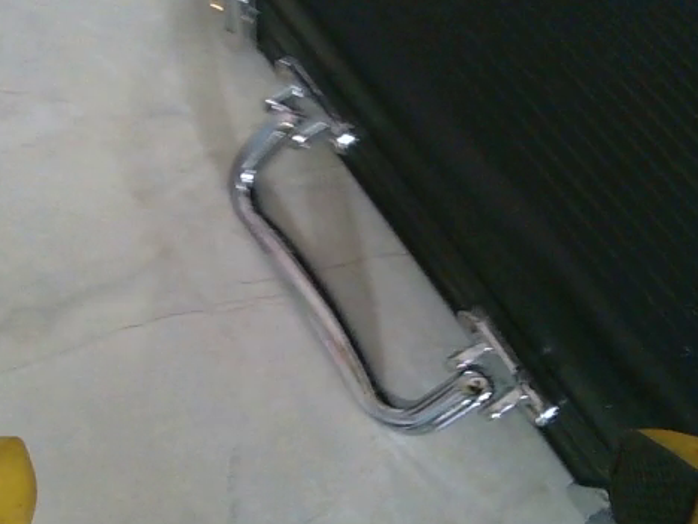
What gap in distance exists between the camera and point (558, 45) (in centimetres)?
14.9

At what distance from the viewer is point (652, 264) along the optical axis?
13.4 centimetres

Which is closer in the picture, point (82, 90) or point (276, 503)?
point (276, 503)

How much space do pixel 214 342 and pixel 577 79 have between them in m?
0.126

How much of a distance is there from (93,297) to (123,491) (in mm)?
59

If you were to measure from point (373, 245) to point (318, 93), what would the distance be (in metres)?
0.054

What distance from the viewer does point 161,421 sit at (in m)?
0.173

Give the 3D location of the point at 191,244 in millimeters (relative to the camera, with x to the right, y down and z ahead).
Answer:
(-52, -6, 191)

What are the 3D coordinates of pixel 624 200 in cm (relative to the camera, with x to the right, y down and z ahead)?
(6.3, -1.4, 13.8)

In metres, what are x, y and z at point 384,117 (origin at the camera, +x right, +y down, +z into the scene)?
(0.009, -0.037, 0.148)

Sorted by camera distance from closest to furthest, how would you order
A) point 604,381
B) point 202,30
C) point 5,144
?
point 604,381 → point 5,144 → point 202,30

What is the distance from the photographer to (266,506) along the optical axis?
0.554 ft

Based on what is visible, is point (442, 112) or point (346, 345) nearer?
point (442, 112)

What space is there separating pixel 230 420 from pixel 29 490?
86 millimetres

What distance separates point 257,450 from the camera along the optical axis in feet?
0.569

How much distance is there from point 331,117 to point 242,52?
2.64 inches

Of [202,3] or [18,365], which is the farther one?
[202,3]

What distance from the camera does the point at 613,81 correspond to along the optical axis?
147mm

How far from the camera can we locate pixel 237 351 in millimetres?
182

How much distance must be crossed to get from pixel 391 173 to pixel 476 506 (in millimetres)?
101

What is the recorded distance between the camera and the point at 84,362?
175 mm

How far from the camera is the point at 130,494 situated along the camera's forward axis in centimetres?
16.6

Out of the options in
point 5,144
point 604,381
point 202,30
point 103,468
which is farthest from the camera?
point 202,30
